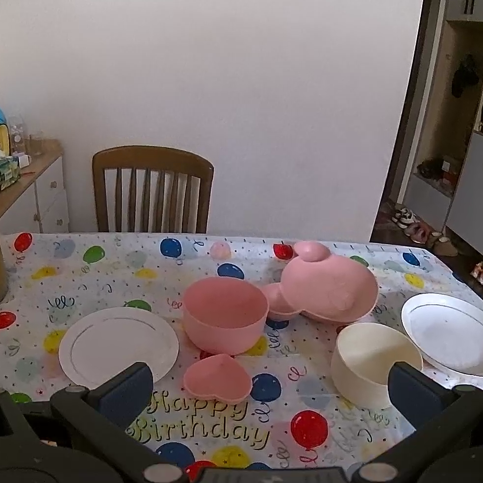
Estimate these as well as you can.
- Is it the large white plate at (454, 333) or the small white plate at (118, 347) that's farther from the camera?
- The large white plate.
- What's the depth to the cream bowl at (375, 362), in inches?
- 18.5 in.
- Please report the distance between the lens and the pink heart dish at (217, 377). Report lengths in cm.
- 40.7 cm.
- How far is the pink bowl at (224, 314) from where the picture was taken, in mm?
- 498 mm.
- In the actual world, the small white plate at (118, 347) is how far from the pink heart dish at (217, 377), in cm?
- 14.0 cm.
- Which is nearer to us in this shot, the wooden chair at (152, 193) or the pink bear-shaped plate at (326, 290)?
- The pink bear-shaped plate.
